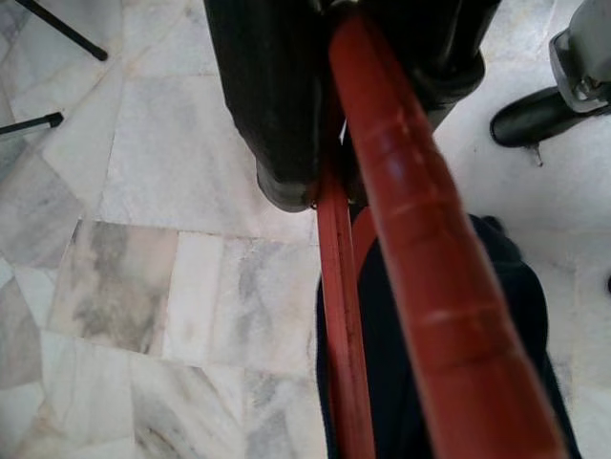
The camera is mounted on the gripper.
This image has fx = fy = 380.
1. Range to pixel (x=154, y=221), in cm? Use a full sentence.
The depth of pixel (x=154, y=221) is 82.1 cm.
